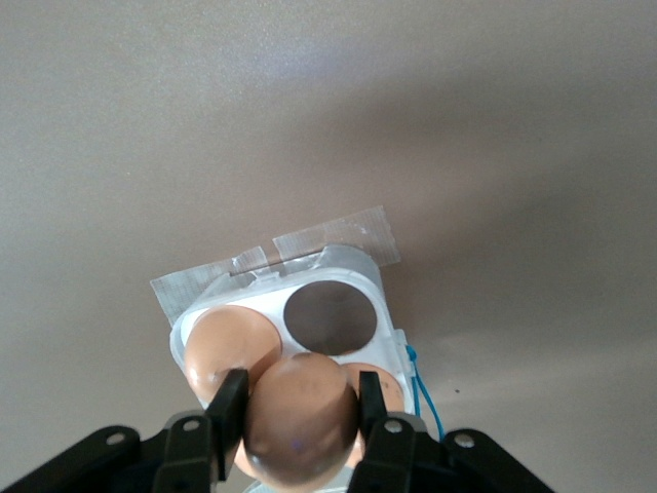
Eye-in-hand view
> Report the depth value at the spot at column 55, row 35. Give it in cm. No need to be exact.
17
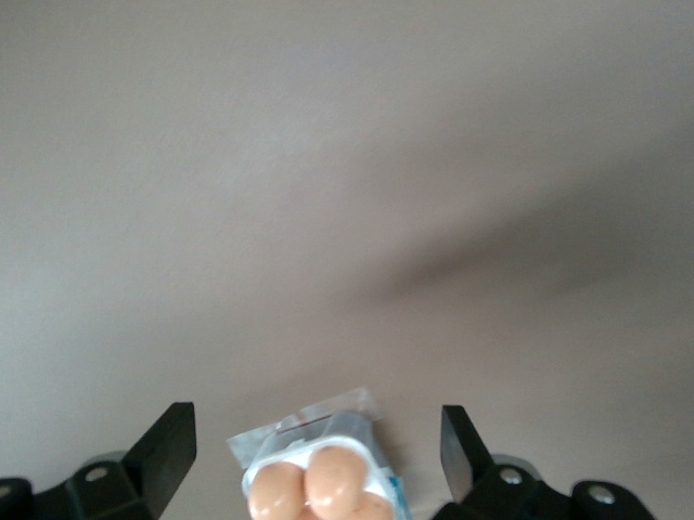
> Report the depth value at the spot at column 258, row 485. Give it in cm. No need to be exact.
29
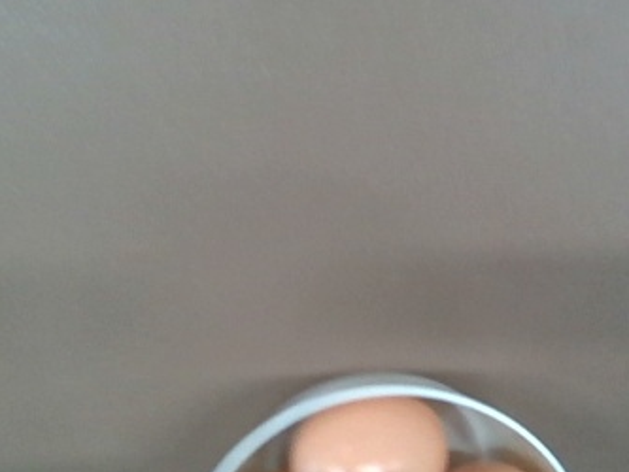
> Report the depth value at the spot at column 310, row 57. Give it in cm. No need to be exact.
23
